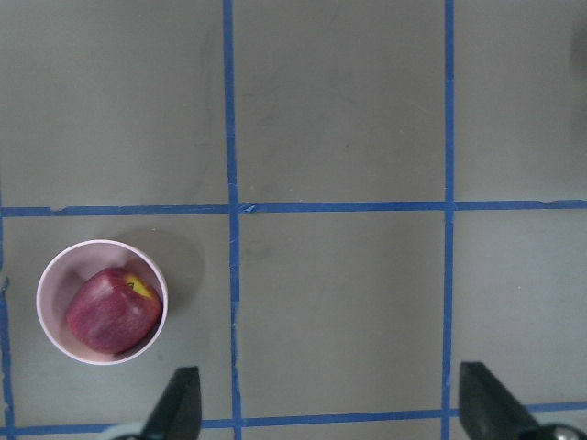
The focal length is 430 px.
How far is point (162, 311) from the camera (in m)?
0.417
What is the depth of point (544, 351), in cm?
48.1
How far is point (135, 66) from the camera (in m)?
0.431
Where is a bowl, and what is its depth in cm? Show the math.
Position in the image: (84, 258)
Opposite edges: (102, 239), (102, 364)
Span in pixels = 364 - 239 = 125 px
True span: about 12.5 cm
Depth = focal length * true span / span in pixels = 430 * 12.5 / 125 = 43.0 cm
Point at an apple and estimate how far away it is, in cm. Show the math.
Position in the image: (115, 309)
Opposite edges: (84, 282), (141, 339)
Span in pixels = sqrt((141 - 84)^2 + (339 - 282)^2) = 81 px
True span: about 7.3 cm
Depth = focal length * true span / span in pixels = 430 * 7.3 / 81 = 38.8 cm
